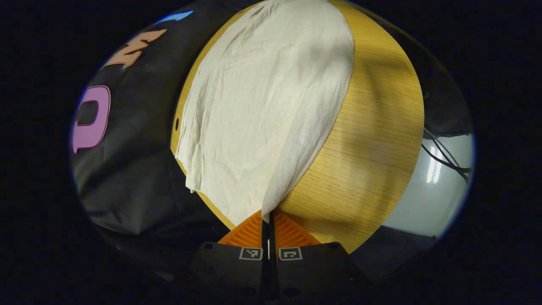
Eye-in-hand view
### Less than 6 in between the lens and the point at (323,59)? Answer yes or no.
Yes.

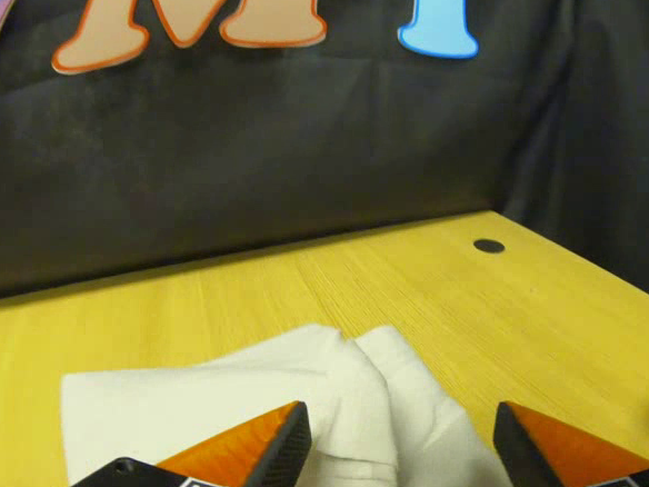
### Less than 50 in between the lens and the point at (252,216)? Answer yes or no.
Yes.

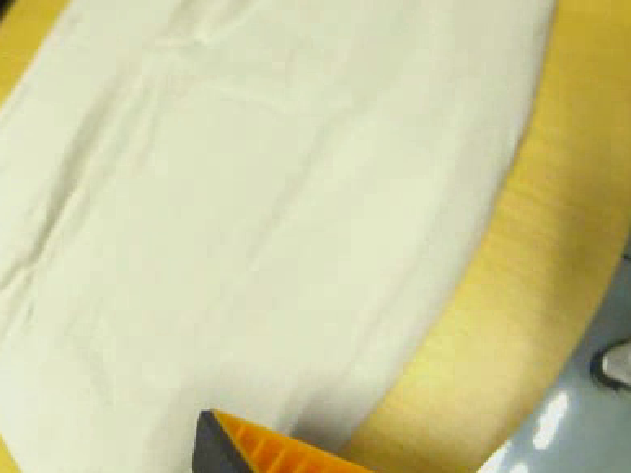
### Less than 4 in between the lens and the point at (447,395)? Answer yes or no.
No.

